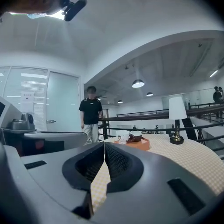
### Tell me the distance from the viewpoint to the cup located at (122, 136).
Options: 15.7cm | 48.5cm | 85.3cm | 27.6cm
48.5cm

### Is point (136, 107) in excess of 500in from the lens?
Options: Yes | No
No

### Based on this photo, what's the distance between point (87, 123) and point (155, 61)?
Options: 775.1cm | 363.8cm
363.8cm

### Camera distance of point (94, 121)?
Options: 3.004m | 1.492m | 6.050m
1.492m

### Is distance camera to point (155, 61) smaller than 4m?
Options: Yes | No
Yes

